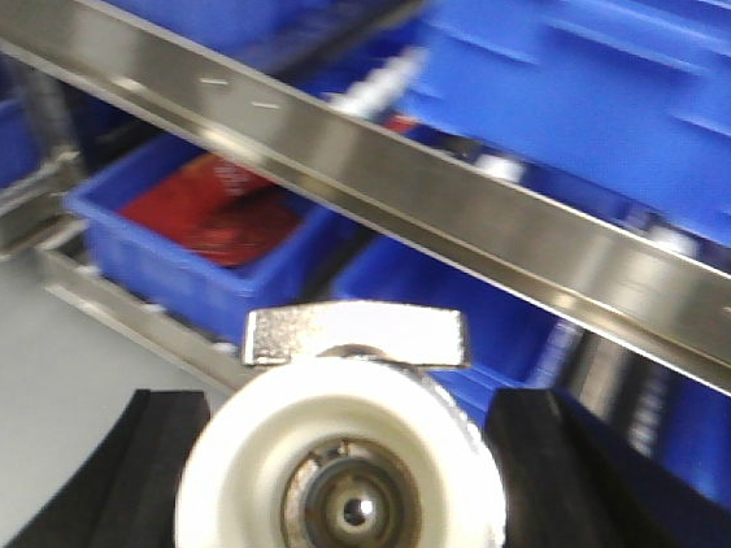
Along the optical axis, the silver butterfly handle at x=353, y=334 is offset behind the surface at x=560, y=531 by 4 cm.
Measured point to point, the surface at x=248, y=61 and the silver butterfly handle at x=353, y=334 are 52 cm apart.
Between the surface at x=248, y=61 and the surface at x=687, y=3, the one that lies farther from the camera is the surface at x=248, y=61.
